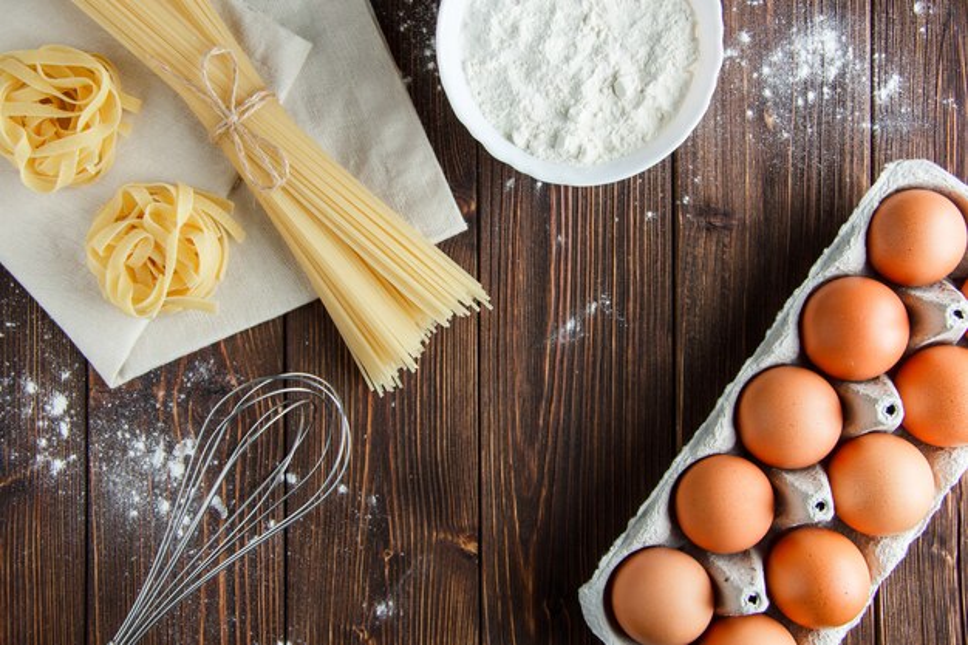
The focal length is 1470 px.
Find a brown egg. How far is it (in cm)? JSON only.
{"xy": [854, 328], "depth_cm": 60.7}
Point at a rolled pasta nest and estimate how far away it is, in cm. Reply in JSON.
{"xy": [161, 248], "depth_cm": 61.7}
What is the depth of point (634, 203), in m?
0.667
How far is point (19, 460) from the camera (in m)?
0.663
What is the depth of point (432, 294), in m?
0.625
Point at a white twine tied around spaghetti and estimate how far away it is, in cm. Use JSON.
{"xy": [238, 121], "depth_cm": 62.1}
